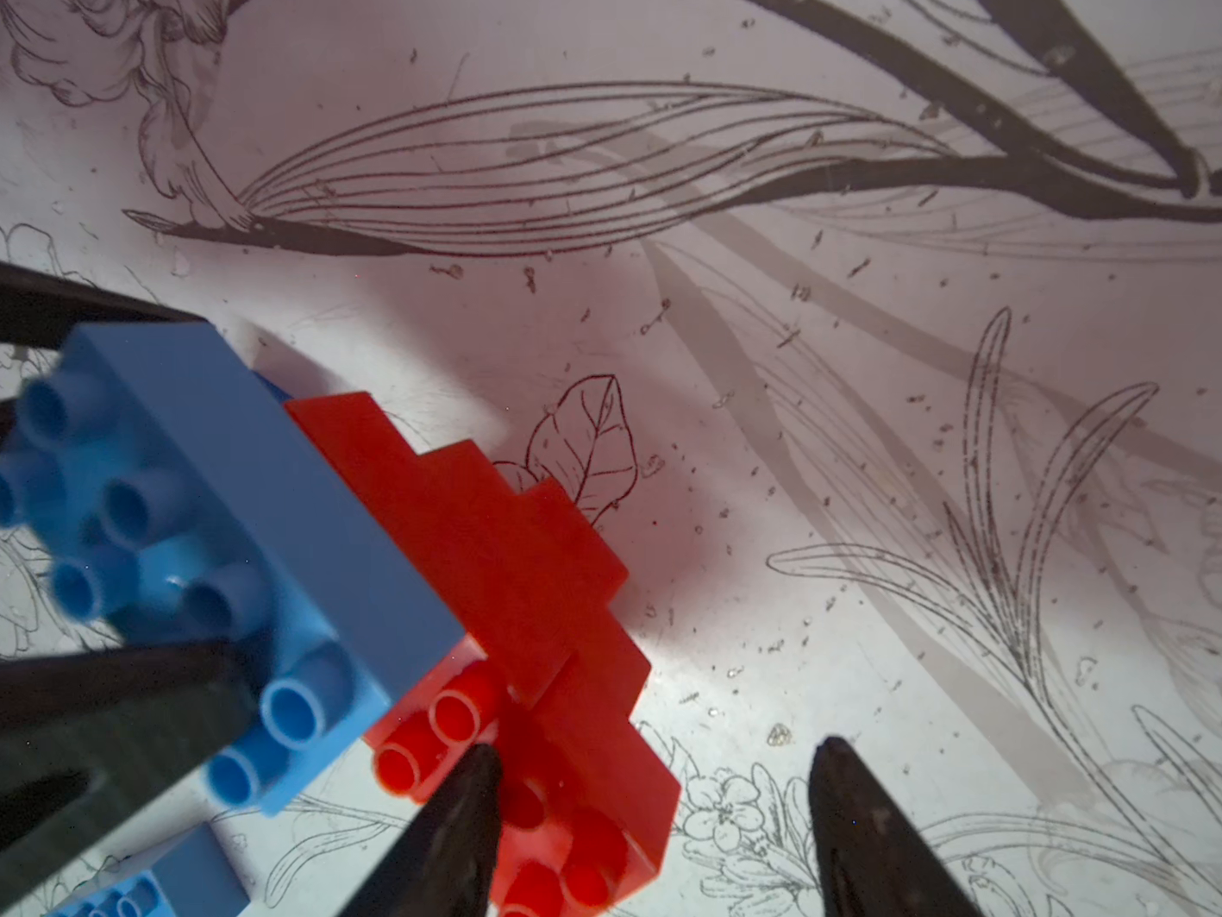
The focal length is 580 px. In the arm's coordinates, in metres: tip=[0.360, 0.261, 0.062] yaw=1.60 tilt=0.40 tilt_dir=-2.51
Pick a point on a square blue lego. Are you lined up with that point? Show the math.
Square blue lego: pixel (203, 528)
Spot straight below the gripper: (712, 630)
Error right in the image: about -0.056 m
Error up in the image: about 0.042 m
Image right, in the arm's axes = (cos(yaw), sin(yaw)) = (cos(1.60), sin(1.60)) = (-0.029, 1.000)
Image up, in the arm's axes = (-sin(yaw), cos(yaw)) = (-1.000, -0.029)
Move = error right * image right + error up * image up = -0.056 * (-0.029, 1.000) + 0.042 * (-1.000, -0.029) = (-0.040, -0.057) m
Target = tip + move = (0.360, 0.261) + (-0.040, -0.057) = (0.320, 0.204) m
Distance to move = sqrt((-0.040)^2 + (-0.057)^2) = 0.070 m
Lined up (within 0.02 m)? 0.070 >= 0.02, so no
